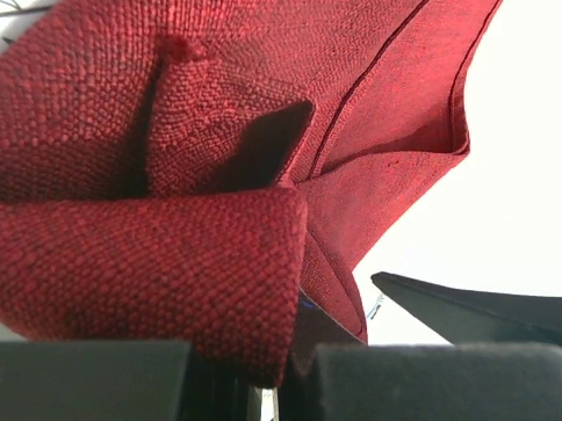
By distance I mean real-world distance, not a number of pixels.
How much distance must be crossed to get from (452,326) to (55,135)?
0.20m

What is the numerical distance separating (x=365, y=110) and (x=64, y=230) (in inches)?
5.47

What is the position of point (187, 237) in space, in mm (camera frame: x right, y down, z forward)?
(-14, 4, 67)

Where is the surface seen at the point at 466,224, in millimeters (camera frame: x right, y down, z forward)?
(256, 19, 634)

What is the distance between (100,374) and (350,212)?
0.651 ft

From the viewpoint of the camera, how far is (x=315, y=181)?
0.17 metres

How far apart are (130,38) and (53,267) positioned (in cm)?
3.4

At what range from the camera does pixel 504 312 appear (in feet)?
0.66

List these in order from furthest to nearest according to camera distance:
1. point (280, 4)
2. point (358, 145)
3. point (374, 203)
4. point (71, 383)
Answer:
point (374, 203) > point (358, 145) > point (280, 4) > point (71, 383)

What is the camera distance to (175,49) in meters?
0.07

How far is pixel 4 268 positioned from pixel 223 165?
58 mm

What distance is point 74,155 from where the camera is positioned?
0.07 meters

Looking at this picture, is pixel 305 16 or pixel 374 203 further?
pixel 374 203

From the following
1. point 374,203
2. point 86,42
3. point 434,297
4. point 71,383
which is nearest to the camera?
point 71,383

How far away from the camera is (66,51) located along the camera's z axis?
60mm

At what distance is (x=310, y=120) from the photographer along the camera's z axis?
0.444ft

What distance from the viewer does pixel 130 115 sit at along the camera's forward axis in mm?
75

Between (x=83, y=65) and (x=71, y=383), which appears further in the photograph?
(x=83, y=65)

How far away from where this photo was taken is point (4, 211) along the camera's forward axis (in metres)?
0.06

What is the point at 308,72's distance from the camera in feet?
0.41

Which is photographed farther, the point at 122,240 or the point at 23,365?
the point at 122,240

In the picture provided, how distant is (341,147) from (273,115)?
0.07 m

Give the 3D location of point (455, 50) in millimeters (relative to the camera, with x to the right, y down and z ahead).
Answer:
(95, -87, 247)
